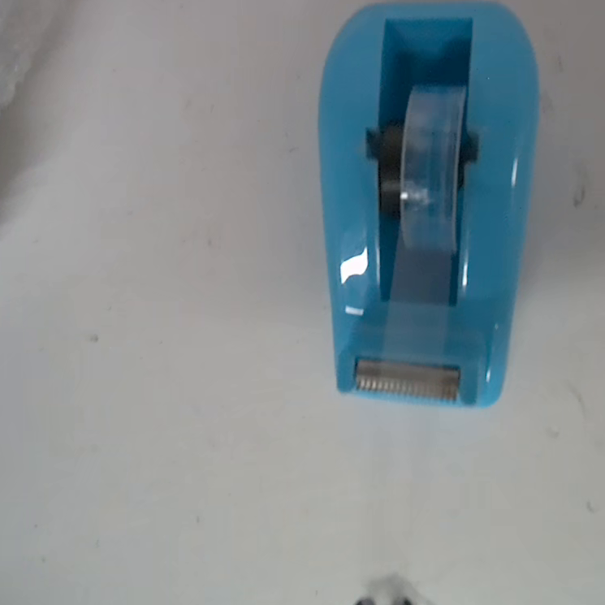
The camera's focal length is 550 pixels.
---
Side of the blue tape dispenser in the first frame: right.
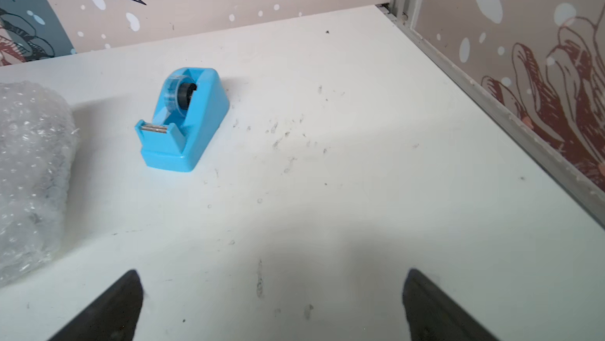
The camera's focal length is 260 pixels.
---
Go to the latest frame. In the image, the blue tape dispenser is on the left.
